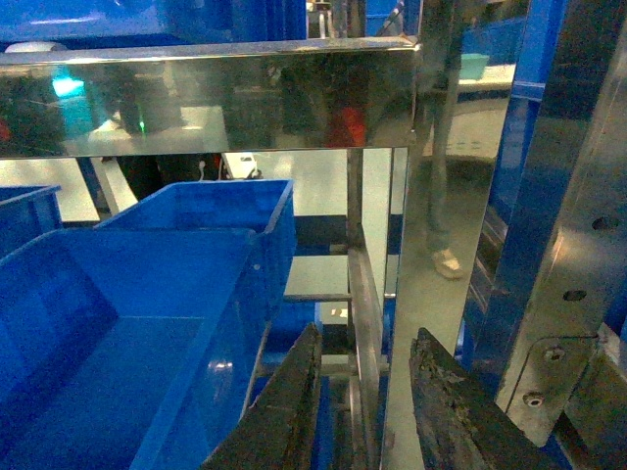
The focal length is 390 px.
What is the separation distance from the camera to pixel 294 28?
2.027 feet

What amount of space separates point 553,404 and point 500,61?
0.886 ft

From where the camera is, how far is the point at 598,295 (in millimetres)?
239

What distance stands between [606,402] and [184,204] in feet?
2.96

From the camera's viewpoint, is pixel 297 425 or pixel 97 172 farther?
pixel 97 172

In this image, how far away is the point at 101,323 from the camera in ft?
2.10

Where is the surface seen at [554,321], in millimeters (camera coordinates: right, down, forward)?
(149, 51, 252)

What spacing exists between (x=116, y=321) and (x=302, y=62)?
0.64 meters

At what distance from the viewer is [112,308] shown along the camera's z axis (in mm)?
653

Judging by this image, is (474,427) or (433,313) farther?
(433,313)

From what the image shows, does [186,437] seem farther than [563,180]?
Yes

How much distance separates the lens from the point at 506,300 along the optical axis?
27.1cm

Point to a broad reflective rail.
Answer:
[207,98]

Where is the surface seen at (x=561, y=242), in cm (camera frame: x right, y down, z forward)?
(13.4, -0.1, 21.8)

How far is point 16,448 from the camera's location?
451 millimetres

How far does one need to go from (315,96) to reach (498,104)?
0.224 ft

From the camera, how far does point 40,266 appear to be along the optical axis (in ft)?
1.85

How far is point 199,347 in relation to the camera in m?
0.35
